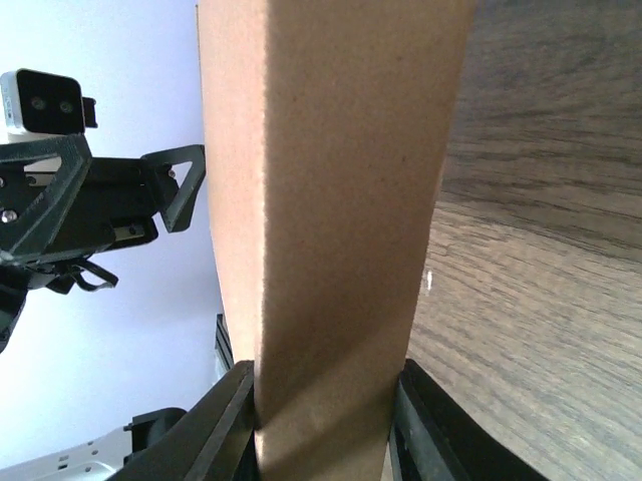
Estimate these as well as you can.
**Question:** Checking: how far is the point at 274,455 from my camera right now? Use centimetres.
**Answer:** 8.1

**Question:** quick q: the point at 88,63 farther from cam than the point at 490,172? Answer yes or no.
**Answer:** Yes

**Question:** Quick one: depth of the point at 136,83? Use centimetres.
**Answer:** 62.5

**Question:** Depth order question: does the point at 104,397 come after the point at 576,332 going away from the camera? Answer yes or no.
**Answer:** Yes

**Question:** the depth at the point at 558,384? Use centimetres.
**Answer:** 15.6

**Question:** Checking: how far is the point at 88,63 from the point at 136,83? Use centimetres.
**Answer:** 7.0

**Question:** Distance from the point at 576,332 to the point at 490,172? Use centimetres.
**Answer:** 7.9

